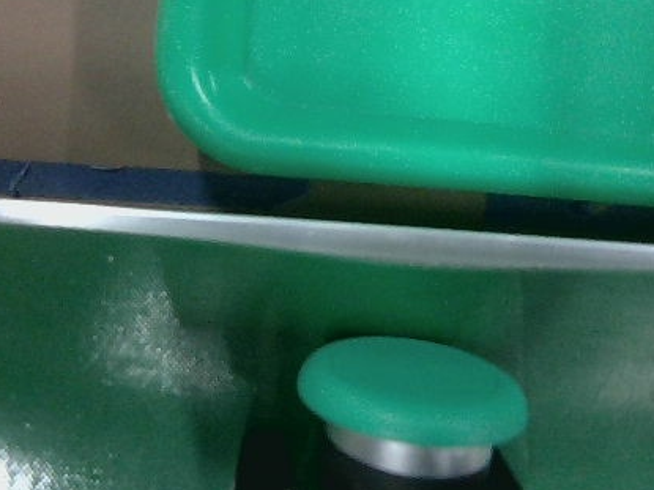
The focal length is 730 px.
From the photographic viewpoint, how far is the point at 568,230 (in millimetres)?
207

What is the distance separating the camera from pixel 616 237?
0.683 ft

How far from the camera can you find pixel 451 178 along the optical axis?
186 millimetres

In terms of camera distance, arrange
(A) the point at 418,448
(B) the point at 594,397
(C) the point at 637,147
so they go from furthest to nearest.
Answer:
1. (C) the point at 637,147
2. (B) the point at 594,397
3. (A) the point at 418,448

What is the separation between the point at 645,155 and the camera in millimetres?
197

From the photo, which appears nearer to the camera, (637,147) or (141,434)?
(141,434)

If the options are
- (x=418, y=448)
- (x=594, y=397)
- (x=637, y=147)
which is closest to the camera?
(x=418, y=448)

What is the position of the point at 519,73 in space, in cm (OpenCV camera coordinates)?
(5.5, -4.9, 20.9)

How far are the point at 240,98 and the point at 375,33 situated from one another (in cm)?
4.4

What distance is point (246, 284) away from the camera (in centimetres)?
15.7

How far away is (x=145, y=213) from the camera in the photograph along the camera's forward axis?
0.473 feet

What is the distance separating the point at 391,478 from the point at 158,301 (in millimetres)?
62

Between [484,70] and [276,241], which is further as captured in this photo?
[484,70]

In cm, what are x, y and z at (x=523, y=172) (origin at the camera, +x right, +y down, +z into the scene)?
(5.0, -1.9, 18.7)

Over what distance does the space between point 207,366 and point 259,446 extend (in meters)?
0.021

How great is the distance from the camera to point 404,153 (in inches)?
7.27

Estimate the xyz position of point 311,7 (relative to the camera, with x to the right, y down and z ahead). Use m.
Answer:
(-0.004, -0.067, 0.204)

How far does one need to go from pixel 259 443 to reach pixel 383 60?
0.367ft

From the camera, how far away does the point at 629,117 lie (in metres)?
0.212

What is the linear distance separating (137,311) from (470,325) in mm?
72

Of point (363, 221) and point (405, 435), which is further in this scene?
point (363, 221)

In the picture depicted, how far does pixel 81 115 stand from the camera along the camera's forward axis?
0.672 ft

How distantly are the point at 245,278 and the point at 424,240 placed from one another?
4.0cm
